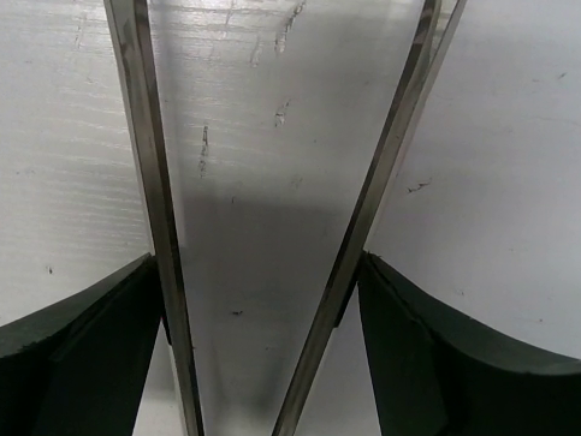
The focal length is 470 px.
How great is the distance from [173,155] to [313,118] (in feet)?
0.14

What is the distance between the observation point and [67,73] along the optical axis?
12.7 cm

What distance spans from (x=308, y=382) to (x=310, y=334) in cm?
2.0

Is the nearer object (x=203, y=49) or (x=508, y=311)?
(x=203, y=49)

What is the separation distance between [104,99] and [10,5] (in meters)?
0.03

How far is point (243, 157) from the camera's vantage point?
0.14m

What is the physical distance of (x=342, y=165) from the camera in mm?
137

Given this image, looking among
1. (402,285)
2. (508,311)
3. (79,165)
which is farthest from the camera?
(508,311)

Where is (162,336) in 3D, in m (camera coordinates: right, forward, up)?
(-0.043, 0.158, -0.040)

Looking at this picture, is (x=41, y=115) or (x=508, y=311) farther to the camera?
(x=508, y=311)

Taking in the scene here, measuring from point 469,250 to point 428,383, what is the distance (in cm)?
7.6

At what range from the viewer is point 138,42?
124mm

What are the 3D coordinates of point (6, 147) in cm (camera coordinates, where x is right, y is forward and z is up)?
(-8.2, 13.4, 2.1)

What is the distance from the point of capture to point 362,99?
0.428ft

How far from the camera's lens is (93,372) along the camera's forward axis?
0.310ft

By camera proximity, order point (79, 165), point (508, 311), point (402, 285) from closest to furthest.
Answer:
point (402, 285)
point (79, 165)
point (508, 311)

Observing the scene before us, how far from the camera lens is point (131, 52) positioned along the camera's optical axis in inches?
4.92

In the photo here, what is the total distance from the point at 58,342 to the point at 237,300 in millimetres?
77

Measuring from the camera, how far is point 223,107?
131 millimetres

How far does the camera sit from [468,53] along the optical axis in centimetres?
12.6

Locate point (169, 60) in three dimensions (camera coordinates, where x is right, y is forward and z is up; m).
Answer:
(-0.033, 0.126, 0.043)

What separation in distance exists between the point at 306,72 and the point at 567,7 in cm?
7.0

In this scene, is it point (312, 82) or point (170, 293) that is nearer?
point (312, 82)
